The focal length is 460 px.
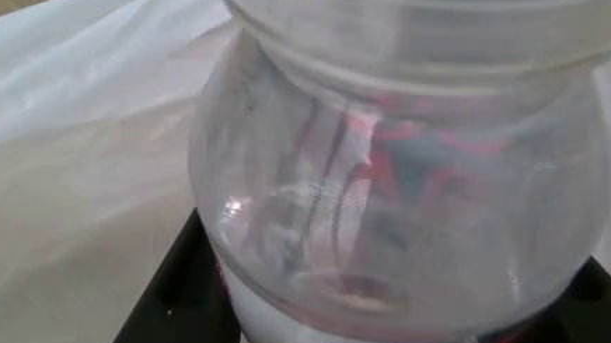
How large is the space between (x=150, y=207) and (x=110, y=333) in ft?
0.204

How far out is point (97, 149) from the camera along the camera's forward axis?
22.9 cm

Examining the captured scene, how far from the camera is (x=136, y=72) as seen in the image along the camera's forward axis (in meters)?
0.243

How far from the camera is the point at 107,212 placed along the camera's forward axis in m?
0.229

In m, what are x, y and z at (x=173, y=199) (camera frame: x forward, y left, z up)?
(0.234, 0.067, -0.014)

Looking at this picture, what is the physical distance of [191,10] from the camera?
0.868 ft

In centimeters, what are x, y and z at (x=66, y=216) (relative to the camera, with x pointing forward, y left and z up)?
(22.5, 11.6, -2.2)

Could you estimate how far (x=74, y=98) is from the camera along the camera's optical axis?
0.232 meters

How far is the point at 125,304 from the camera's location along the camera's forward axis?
0.212 m

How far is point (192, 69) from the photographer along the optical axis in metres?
0.244

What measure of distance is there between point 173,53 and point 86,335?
147mm

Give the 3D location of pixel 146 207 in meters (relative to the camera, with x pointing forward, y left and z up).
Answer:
(0.232, 0.080, -0.019)

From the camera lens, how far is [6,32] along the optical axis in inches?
10.06

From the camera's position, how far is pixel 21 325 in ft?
0.674

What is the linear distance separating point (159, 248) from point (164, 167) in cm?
4.1
